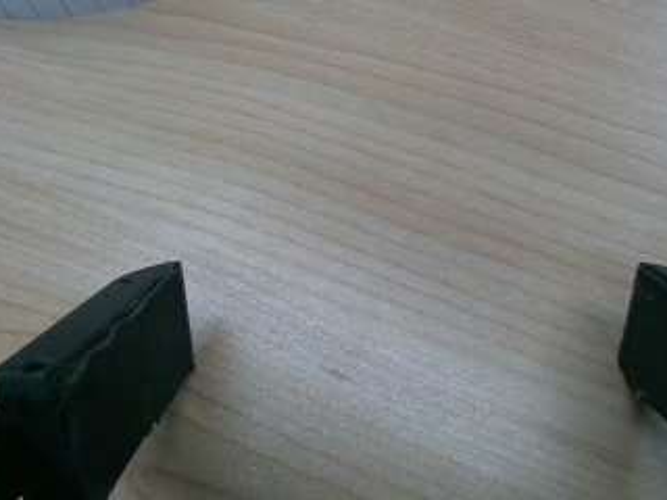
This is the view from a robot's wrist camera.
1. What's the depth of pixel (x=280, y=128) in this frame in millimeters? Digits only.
126
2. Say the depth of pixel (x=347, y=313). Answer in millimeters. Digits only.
101
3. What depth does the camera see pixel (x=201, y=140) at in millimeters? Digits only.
126
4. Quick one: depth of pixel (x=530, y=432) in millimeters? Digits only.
87
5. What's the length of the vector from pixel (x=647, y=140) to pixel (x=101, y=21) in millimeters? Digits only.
170
